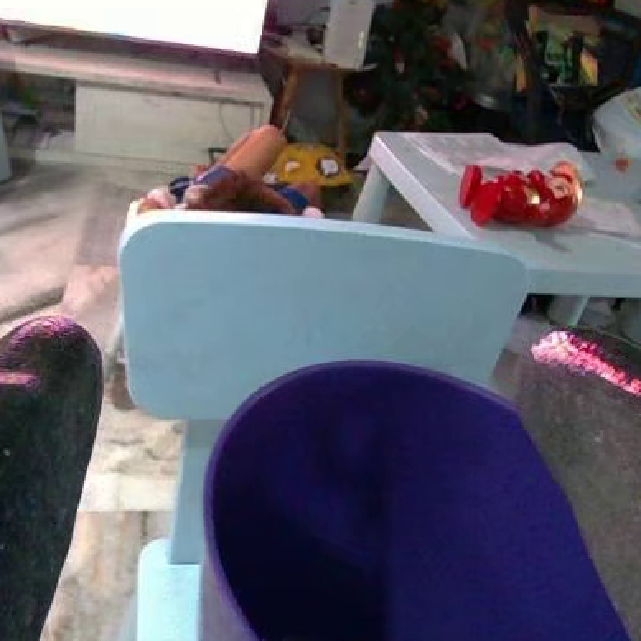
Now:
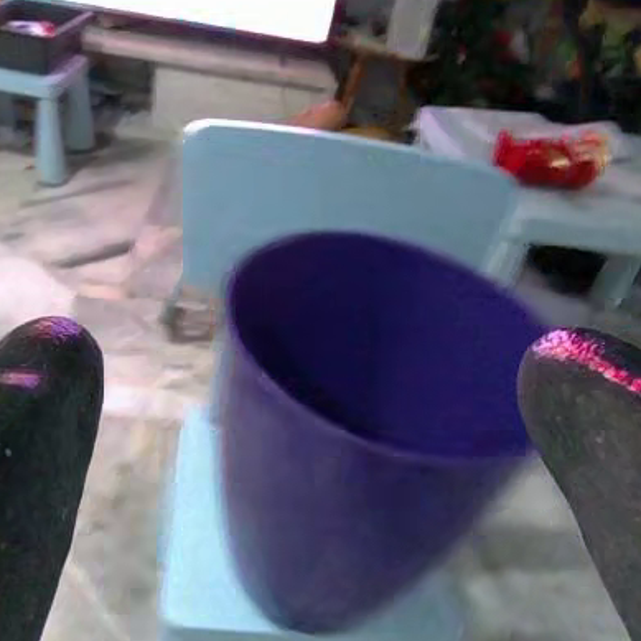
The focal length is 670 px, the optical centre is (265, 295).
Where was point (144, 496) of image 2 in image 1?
[95, 620]
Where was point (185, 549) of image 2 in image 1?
out of view
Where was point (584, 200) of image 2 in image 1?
[562, 238]
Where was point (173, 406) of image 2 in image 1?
[124, 493]
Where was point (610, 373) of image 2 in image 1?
on the gripper
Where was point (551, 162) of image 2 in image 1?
[525, 200]
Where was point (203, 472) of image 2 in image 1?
[174, 633]
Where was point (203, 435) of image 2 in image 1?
[170, 579]
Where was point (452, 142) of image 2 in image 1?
[413, 176]
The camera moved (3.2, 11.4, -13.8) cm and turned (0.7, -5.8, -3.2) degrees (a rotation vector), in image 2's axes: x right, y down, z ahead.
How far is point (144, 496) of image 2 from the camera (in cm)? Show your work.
In image 1: (95, 620)
Lens distortion: small
Without the rotation = (95, 620) rotated by (-0.7, 5.8, 3.2) degrees = (147, 615)
Shift in y = 615 - 496 = 119 px
Pixels from centre = 615 - 295 = 320 px
Depth = (focal length · move down - pixels from centre · move ahead) / shift = (670 · 11.4 - 320 · (-13.8)) / 119 = (7638 - (-4416)) / 119 = 12054 / 119 = 101.3 cm
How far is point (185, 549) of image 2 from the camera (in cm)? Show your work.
In image 1: out of view, so can't triangulate
Depth ≈ 66.2 cm
